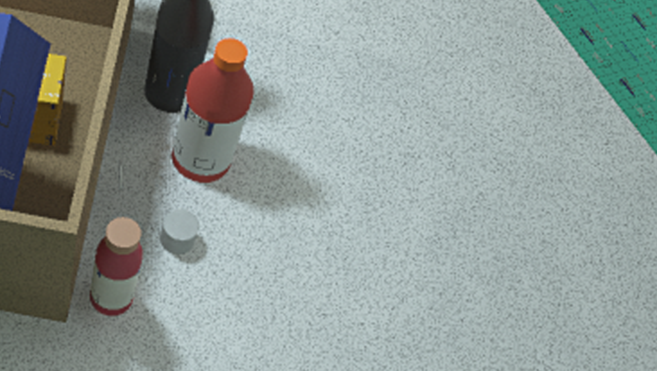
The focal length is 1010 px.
The 3D distance between the bottle at (180, 40) and the cylinder at (178, 232) comes to 19 centimeters.
From the lens, the spot at pixel (87, 88) is about 108 centimeters away.
Measured from the camera, the closer of the cylinder at (178, 232) and the spot at pixel (593, 126) is the cylinder at (178, 232).
The depth at the bottle at (180, 40) is 99 centimeters.
The distance from the spot at pixel (234, 310) to the spot at pixel (507, 169) is 37 centimeters.
The spot at pixel (349, 287) sits 103 centimeters from the camera.
